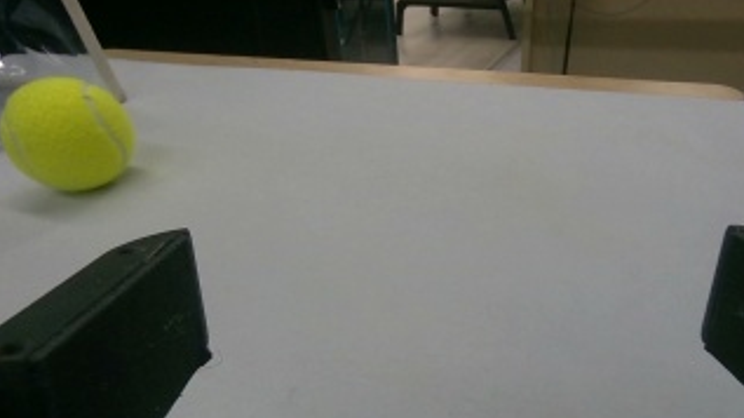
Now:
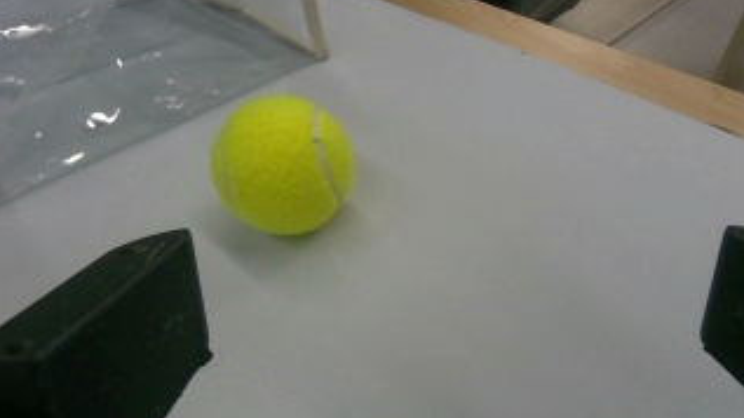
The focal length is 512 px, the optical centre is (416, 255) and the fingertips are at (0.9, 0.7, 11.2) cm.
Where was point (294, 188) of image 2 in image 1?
[72, 132]
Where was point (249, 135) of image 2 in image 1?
[28, 98]
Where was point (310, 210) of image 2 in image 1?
[92, 152]
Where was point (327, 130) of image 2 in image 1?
[97, 93]
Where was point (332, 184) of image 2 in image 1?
[109, 131]
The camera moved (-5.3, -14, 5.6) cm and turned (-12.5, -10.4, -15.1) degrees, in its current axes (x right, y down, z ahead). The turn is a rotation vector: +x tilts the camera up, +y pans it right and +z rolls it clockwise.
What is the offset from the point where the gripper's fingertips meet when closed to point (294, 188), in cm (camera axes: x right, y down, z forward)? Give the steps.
Same point in image 1: (72, 132)
Lens distortion: small
Without the rotation = (72, 132) rotated by (12.5, 10.4, 15.1) degrees = (224, -52)
Disparity in y = -52 − 188 = -240 px
Pixels from centre = -52 − 255 = -307 px
Depth = (focal length × move down − pixels from centre × move ahead) ÷ disparity = (512 × (-14) − (-307) × 5.6) ÷ (-240) = (-7168 − (-1719.2)) ÷ (-240) = -5448.8 ÷ (-240) = 22.7 cm
Right of the camera = (x − centre x) × depth ÷ focal length = (294 − 416) × 22.7 ÷ 512 = -5.4 cm
Down from the camera = (y − centre y) × depth ÷ focal length = (188 − 255) × 22.7 ÷ 512 = -3.0 cm
From the fingertips = (right, down, depth) − fingertips = (-5.4, -3.0, 22.7) − (0.9, 0.7, 11.2) = (-6.3, -3.7, 11.5) cm
Would closing now pinch that exact spot? no
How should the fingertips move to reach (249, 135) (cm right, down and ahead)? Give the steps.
Same point in image 1: (28, 98)
Lens distortion: small
Without the rotation = (28, 98) rotated by (12.5, 10.4, 15.1) degrees = (190, -97)
Disparity in y = -97 − 135 = -232 px
Pixels from centre = -97 − 255 = -352 px
Depth = (focal length × move down − pixels from centre × move ahead) ÷ disparity = (512 × (-14) − (-352) × 5.6) ÷ (-232) = (-7168 − (-1971.2)) ÷ (-232) = -5196.8 ÷ (-232) = 22.4 cm
Right of the camera = (x − centre x) × depth ÷ focal length = (249 − 416) × 22.4 ÷ 512 = -7.3 cm
Down from the camera = (y − centre y) × depth ÷ focal length = (135 − 255) × 22.4 ÷ 512 = -5.2 cm
From the fingertips = (right, down, depth) − fingertips = (-7.3, -5.2, 22.4) − (0.9, 0.7, 11.2) = (-8.2, -5.9, 11.2) cm
Would closing now pinch that exact spot? no
